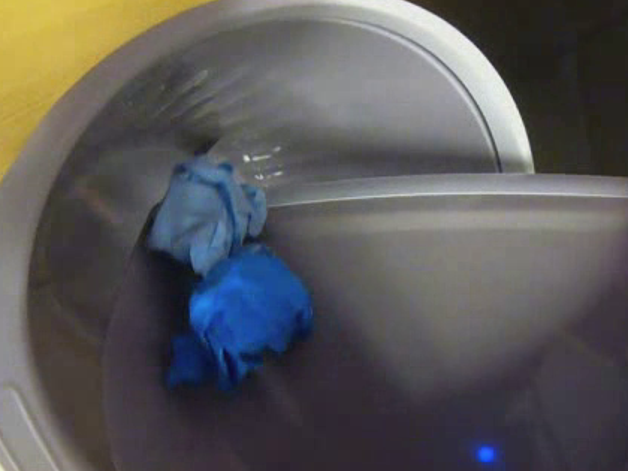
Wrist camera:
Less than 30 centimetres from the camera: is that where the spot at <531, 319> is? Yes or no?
Yes.
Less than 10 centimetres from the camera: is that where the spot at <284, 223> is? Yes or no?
No.
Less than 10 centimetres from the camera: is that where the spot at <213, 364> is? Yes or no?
No.
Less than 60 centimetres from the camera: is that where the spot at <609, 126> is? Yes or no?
Yes.
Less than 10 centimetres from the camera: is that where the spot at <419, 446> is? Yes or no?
No.
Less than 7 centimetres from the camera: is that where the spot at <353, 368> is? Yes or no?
No.
